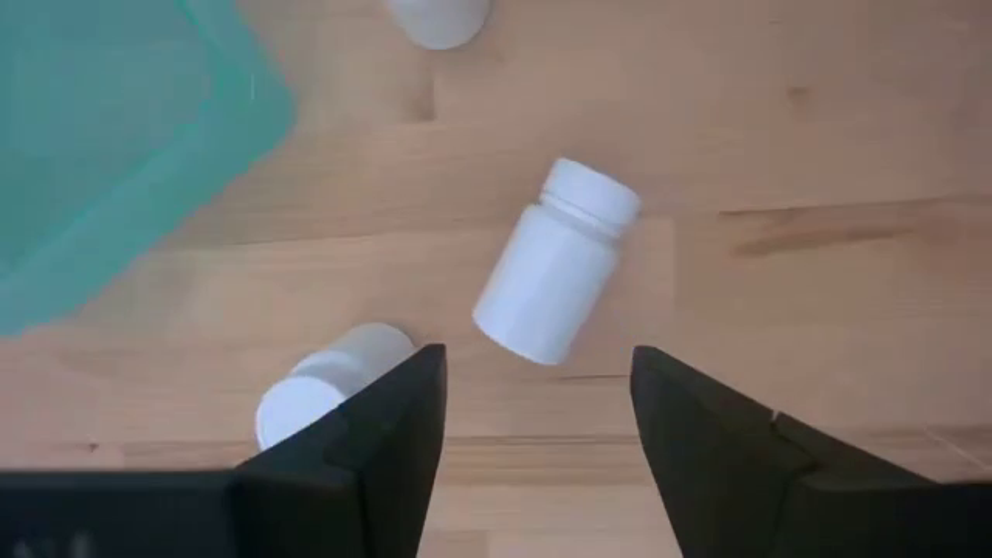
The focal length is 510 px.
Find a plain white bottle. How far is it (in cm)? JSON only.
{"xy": [442, 24], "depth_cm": 18.6}
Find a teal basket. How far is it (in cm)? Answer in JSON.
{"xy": [146, 103], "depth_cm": 24.1}
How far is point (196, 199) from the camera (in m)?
0.243
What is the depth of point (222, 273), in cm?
24.7
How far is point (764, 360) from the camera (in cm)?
20.1
